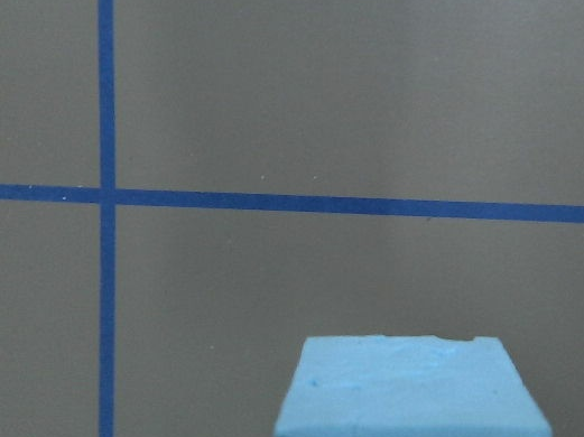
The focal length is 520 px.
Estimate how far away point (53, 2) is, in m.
0.319
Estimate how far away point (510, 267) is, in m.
0.302
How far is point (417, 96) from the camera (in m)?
0.303
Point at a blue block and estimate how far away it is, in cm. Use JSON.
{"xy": [364, 392], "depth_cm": 13.0}
